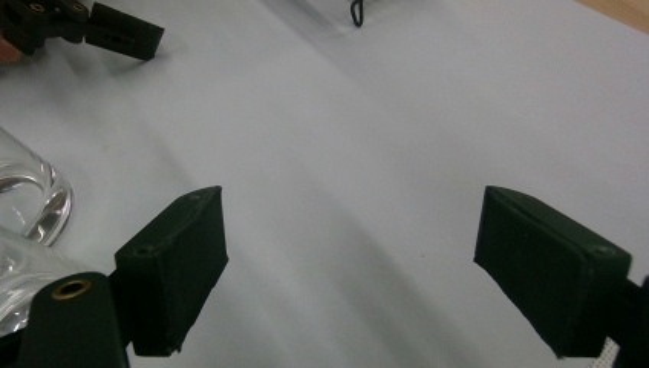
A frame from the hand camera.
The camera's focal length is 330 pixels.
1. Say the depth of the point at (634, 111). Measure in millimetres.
Approximately 182 mm.
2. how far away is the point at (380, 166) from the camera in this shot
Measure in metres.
Approximately 0.176 m.
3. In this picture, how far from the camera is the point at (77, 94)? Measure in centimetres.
Approximately 21.5 cm.
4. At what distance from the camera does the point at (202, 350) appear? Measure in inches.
Approximately 5.5 in.
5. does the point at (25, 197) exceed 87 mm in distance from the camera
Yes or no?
Yes.
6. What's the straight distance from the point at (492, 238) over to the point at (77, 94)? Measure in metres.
Approximately 0.252 m.
